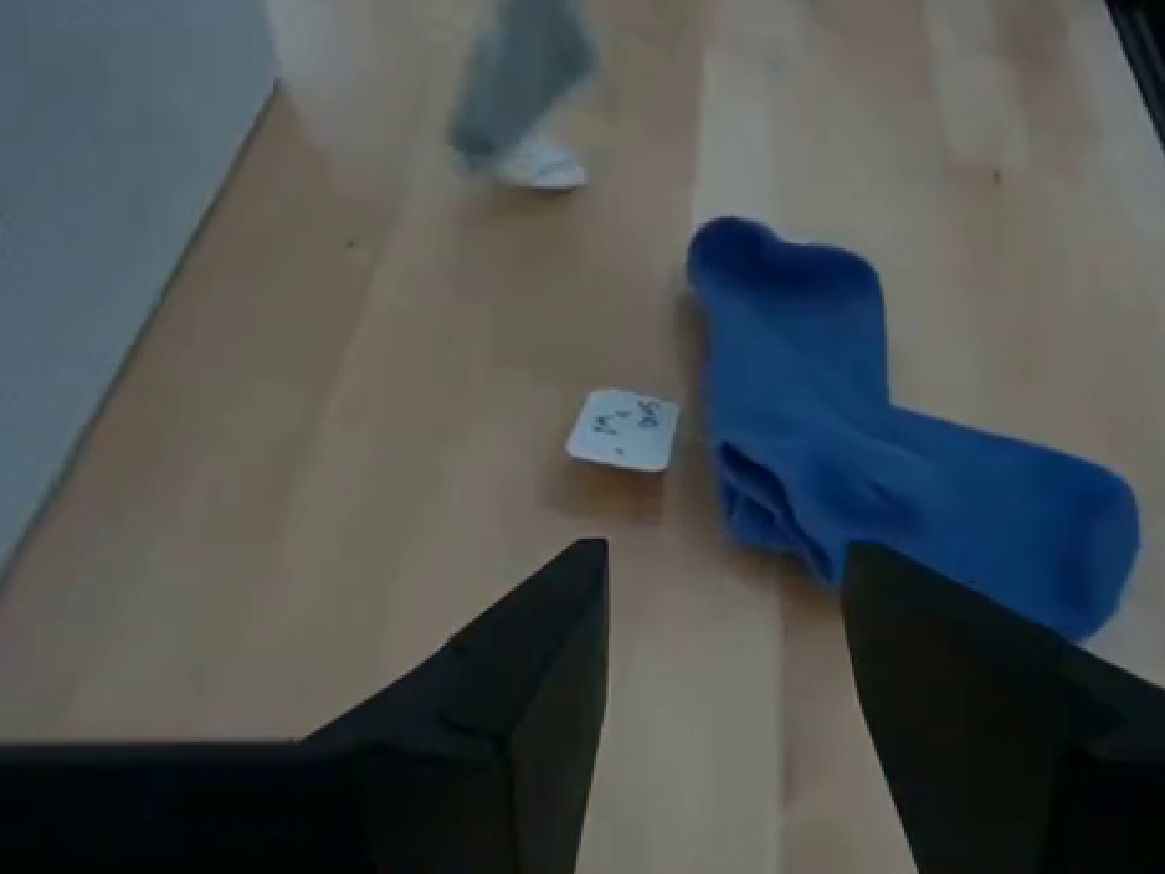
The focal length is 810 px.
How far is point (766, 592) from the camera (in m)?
0.274
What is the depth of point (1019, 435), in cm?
31.8
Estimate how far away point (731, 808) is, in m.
0.237
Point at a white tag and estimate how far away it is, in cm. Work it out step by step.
Position in the image: (627, 425)
Edges: (577, 420), (672, 439)
Apparent span = √((672 - 577)² + (439 - 420)²) = 97 px
Actual span ≈ 3.5 cm
Depth = focal length × actual span / apparent span = 810 × 3.5 / 97 = 29.2 cm
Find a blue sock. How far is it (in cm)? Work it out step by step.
Position in the image: (845, 470)
Edges: (708, 357), (1134, 553)
Apparent span = √((1134 - 708)² + (553 - 357)²) = 469 px
Actual span ≈ 15.7 cm
Depth = focal length × actual span / apparent span = 810 × 15.7 / 469 = 27.1 cm
